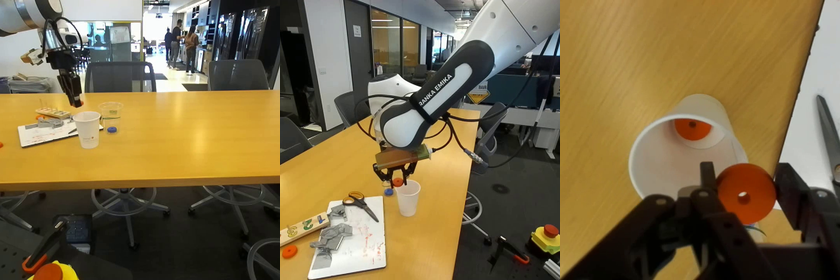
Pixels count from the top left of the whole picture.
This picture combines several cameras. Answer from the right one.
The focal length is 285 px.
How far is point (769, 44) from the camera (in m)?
0.262
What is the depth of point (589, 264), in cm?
8.5
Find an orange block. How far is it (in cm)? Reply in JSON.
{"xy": [755, 209], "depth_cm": 16.4}
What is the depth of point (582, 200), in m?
0.366
